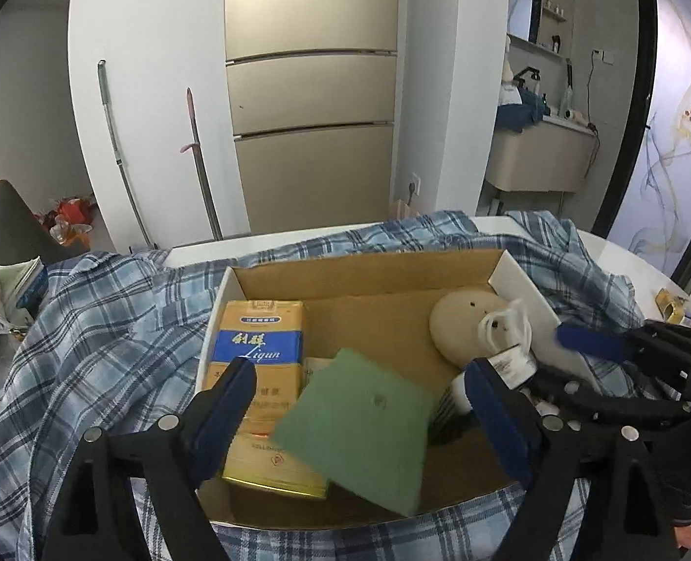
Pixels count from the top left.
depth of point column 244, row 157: 867 mm
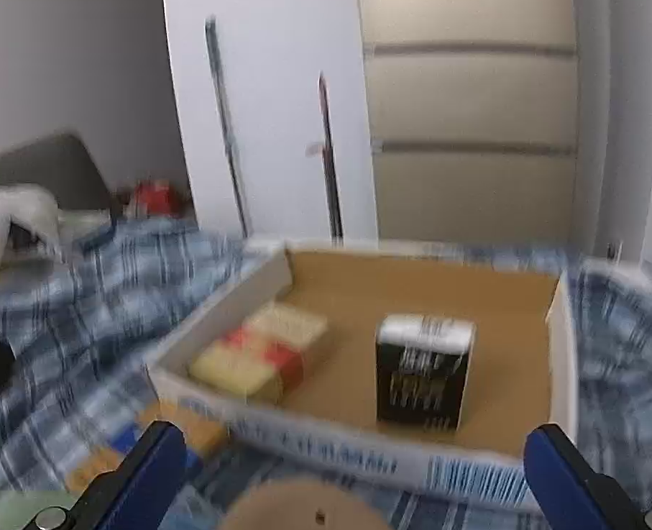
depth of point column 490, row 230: 1093 mm
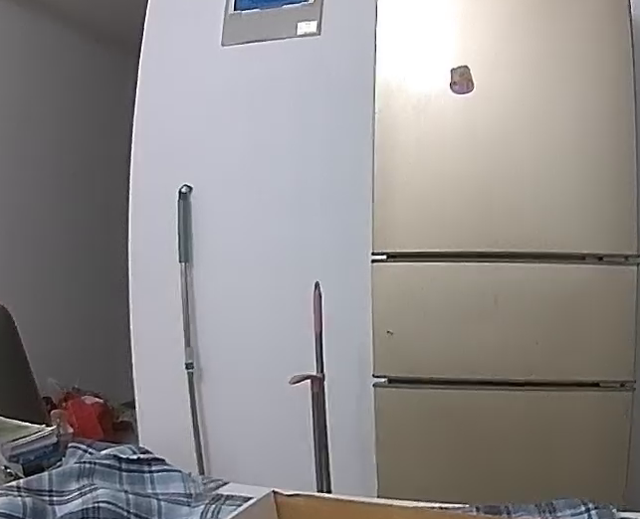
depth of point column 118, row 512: 472 mm
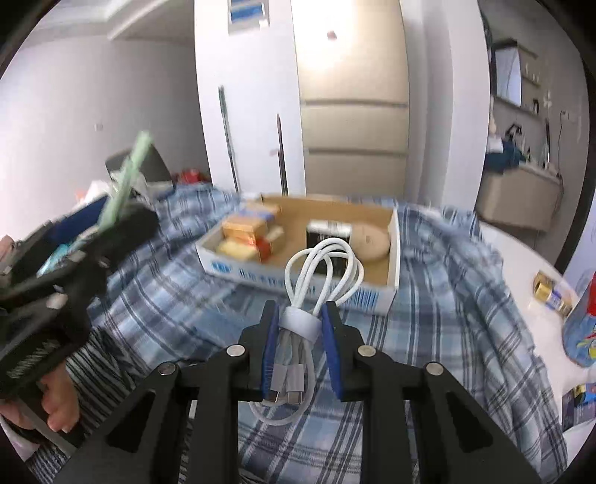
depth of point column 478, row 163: 898 mm
